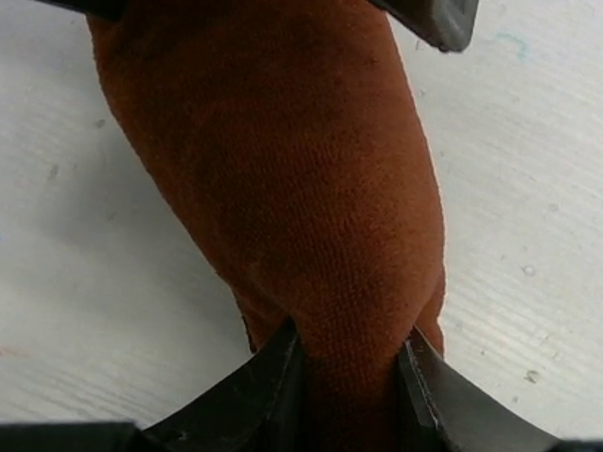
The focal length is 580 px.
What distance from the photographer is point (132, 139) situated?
0.156 meters

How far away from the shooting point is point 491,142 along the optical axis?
0.205 m

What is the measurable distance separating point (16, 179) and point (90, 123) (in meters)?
0.029

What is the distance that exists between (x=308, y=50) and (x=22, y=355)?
0.411ft

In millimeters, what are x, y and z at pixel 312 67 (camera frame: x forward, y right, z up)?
(139, 3, 37)

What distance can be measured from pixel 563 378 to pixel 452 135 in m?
0.092

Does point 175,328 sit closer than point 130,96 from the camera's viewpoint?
No

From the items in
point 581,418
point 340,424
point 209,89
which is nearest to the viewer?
point 340,424

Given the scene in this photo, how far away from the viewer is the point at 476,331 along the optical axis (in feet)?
0.616

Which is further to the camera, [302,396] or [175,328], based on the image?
[175,328]

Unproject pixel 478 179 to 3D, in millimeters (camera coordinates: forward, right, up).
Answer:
(201, 62, 16)

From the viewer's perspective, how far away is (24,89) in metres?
0.204

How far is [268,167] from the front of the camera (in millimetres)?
131

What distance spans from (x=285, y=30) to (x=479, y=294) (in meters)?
0.106

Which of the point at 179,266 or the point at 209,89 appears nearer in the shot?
the point at 209,89

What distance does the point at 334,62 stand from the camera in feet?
0.460

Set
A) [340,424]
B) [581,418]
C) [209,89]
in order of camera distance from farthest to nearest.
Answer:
[581,418], [209,89], [340,424]

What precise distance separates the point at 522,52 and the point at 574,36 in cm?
2.3

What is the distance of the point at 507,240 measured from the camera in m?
0.196

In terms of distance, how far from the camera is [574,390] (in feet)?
0.602

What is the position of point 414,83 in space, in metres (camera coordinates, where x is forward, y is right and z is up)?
(0.210, 0.041, 0.051)

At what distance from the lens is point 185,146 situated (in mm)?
142

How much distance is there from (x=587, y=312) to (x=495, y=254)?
0.123ft
